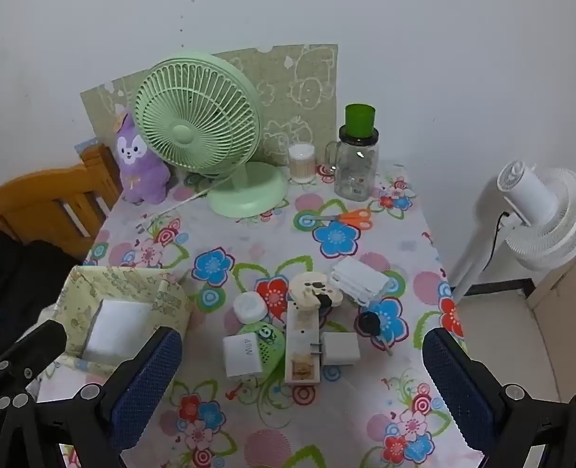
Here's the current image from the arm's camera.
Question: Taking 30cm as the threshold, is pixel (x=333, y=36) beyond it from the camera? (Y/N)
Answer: Y.

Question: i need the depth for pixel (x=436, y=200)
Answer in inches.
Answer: 29.0in.

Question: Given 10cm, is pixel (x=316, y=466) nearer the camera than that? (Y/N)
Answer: N.

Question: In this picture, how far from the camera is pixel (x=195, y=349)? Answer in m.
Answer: 0.378m.

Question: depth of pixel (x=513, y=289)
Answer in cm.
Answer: 112.3cm.

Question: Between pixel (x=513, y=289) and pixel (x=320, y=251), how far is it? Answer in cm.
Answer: 128.8cm.

